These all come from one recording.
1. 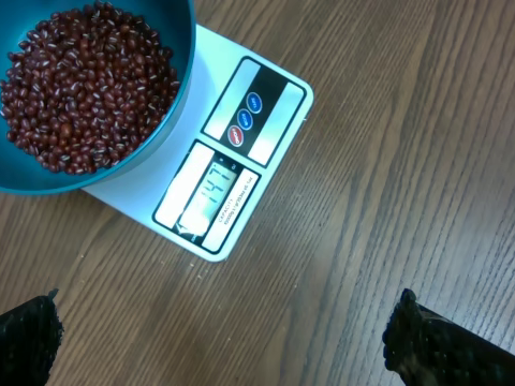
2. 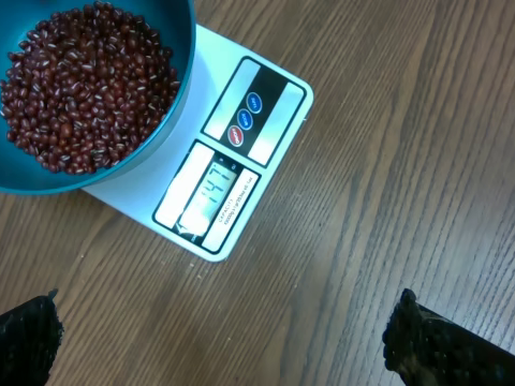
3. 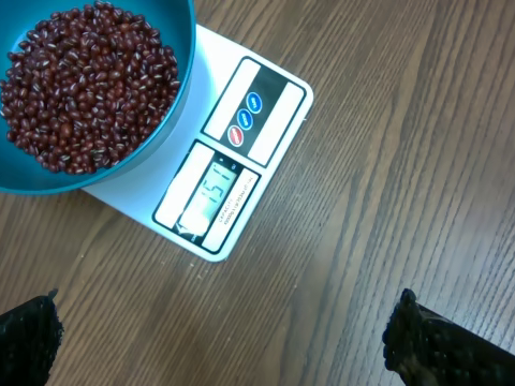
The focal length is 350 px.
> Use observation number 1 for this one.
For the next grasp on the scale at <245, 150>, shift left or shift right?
right
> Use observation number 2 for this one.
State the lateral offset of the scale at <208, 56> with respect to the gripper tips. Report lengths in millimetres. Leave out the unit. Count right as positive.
-16
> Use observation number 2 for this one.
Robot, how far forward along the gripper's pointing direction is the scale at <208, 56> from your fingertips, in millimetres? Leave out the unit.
209
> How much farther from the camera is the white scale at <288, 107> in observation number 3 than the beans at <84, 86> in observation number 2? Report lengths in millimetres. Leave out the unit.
35
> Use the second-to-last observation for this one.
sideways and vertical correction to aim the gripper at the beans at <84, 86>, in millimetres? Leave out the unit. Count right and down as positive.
(-94, -36)
